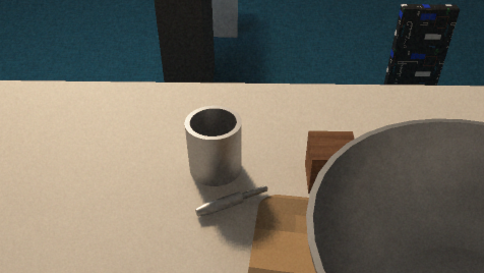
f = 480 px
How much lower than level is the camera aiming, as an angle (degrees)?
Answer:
38
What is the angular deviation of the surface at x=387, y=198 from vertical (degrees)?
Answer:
46
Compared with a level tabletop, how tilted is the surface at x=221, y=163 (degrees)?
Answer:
89
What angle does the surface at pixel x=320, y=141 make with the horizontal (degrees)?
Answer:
0
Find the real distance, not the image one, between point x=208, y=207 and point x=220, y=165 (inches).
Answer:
1
